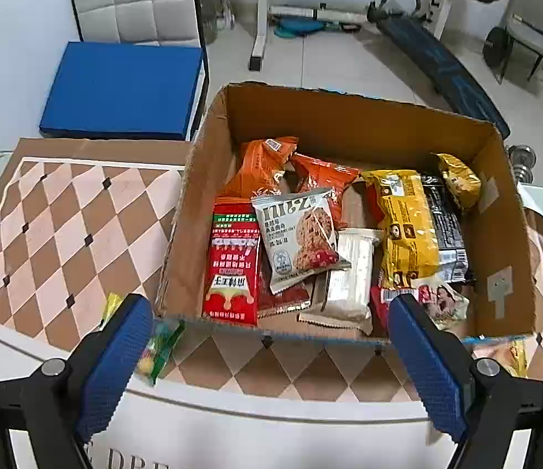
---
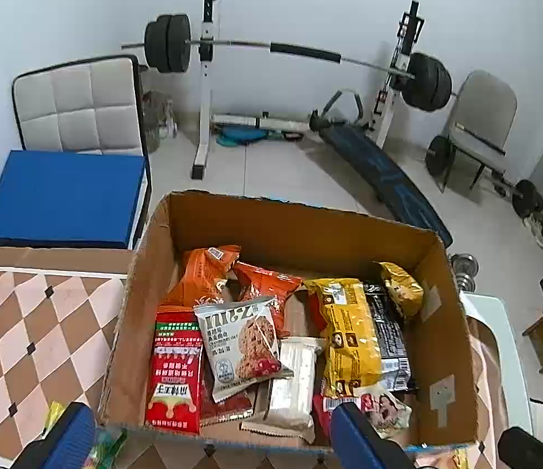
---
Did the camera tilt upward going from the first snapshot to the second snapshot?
yes

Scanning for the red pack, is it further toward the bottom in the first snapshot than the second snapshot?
no

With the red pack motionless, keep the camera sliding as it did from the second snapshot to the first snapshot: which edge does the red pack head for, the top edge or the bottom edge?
the top edge

